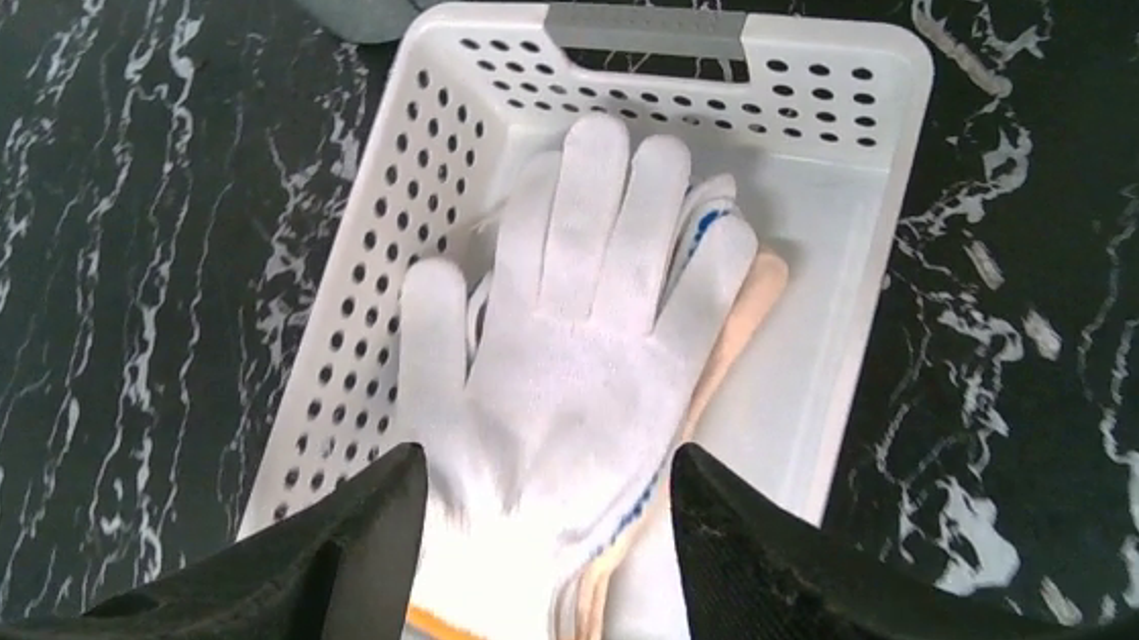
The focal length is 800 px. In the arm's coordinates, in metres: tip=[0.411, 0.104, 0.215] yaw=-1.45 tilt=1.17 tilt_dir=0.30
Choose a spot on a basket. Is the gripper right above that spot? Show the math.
Basket: at (816, 127)
Spot straight below the gripper: (745, 522)
Error right in the image ~ 0.043 m
Error up in the image ~ 0.151 m
Image right, in the arm's axes = (cos(yaw), sin(yaw)) = (cos(-1.45), sin(-1.45)) = (0.121, -0.993)
Image up, in the arm's axes = (-sin(yaw), cos(yaw)) = (0.993, 0.121)
Move = error right * image right + error up * image up = 0.043 * (0.121, -0.993) + 0.151 * (0.993, 0.121) = (0.155, -0.024) m
New position = tip + move = (0.411, 0.104) + (0.155, -0.024) = (0.566, 0.080) m
Length of the move = sqrt(0.155**2 + (-0.024)**2) = 0.157 m
Lined up (within 0.02 m)? 0.157 >= 0.02, so no
